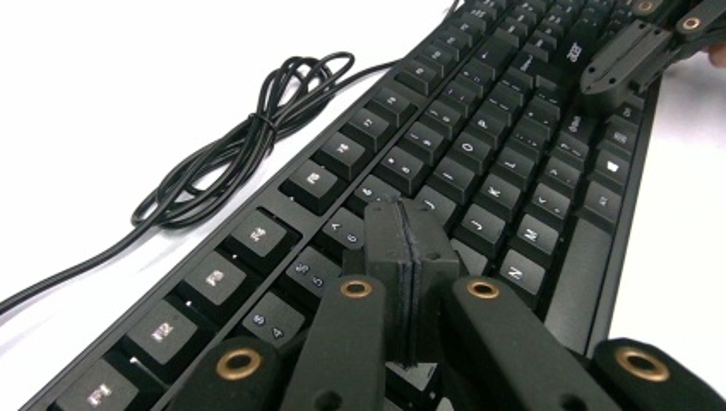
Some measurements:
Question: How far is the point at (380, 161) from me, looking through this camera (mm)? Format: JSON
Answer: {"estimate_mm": 147}

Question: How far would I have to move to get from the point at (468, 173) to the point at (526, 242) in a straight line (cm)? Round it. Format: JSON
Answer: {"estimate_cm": 3}

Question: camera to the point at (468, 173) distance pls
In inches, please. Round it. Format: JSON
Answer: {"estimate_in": 6}

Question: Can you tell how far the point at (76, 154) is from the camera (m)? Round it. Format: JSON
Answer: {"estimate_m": 0.15}

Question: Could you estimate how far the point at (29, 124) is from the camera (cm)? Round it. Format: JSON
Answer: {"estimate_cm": 16}

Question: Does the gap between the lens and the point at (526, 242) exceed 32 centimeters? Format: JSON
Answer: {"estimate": false}

